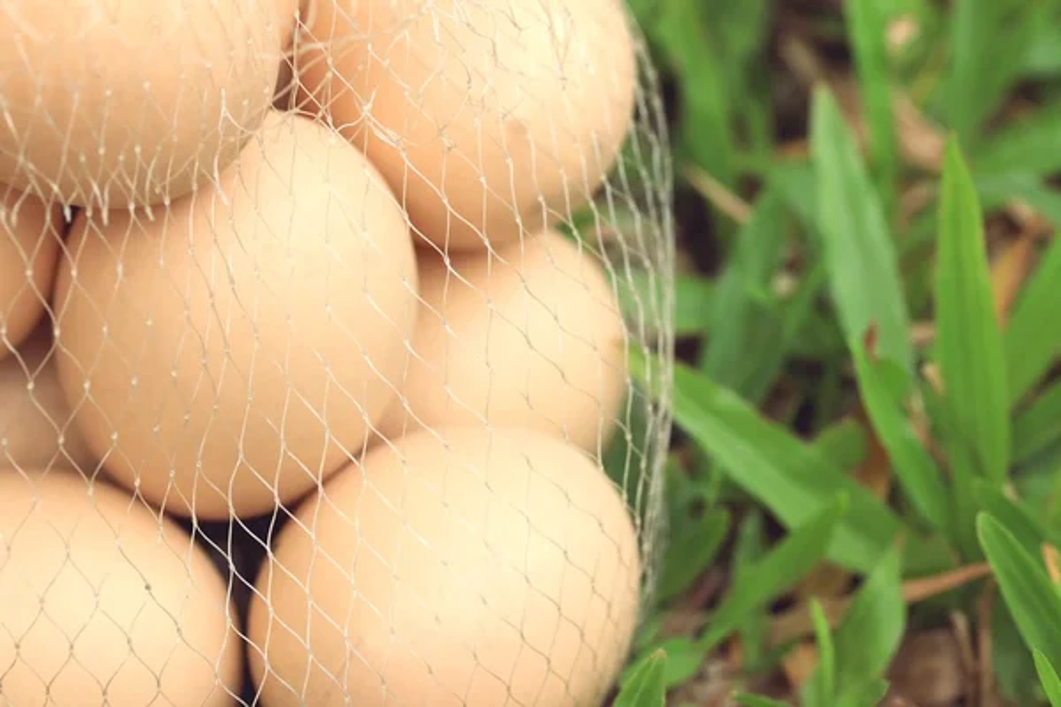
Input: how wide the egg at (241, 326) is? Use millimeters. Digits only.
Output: 46
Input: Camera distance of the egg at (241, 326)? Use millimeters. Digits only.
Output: 263
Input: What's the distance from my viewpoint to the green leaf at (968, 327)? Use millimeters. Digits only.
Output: 311
